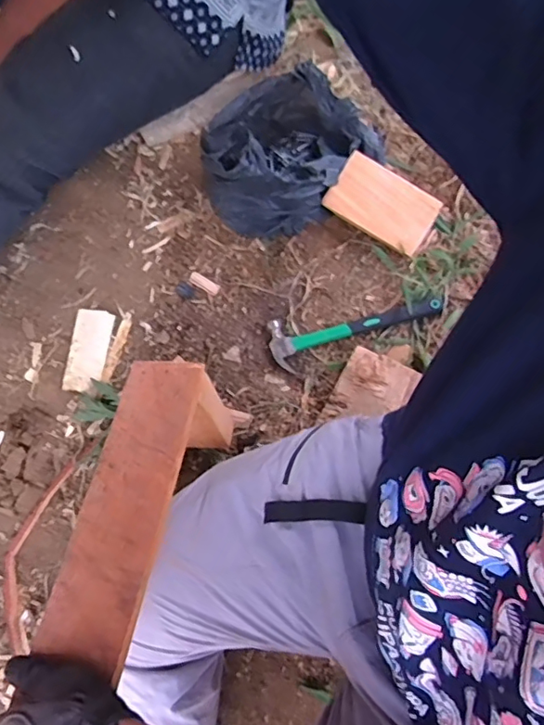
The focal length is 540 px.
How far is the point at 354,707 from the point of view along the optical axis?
1.667ft

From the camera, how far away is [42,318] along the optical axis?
0.85 m

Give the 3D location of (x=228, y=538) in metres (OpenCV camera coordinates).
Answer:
(-0.047, 0.193, 0.597)

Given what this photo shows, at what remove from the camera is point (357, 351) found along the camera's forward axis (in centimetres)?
79.3

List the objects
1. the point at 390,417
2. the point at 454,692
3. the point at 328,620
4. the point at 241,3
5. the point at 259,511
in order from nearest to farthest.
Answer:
the point at 454,692 → the point at 328,620 → the point at 259,511 → the point at 390,417 → the point at 241,3

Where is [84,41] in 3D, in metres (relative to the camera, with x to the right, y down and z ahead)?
(-0.235, -0.404, 0.683)

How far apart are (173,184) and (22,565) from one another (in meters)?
0.64

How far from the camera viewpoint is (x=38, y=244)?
890 millimetres

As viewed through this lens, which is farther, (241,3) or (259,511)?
(241,3)

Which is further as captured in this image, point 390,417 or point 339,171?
point 339,171

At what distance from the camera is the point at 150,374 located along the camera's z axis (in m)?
0.67

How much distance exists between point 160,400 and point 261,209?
351mm

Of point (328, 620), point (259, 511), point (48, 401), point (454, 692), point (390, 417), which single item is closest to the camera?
point (454, 692)

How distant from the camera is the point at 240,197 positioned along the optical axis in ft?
2.70

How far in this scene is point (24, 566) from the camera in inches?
31.69

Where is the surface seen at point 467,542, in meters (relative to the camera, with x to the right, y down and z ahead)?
(0.113, 0.104, 0.313)

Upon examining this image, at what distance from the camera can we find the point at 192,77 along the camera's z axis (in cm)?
74.8

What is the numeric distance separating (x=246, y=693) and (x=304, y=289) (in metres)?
0.61

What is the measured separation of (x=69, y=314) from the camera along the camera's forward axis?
0.85 metres

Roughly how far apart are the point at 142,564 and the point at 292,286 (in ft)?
1.56

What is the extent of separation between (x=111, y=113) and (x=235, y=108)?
0.659 ft

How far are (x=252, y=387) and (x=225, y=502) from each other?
10.11 inches
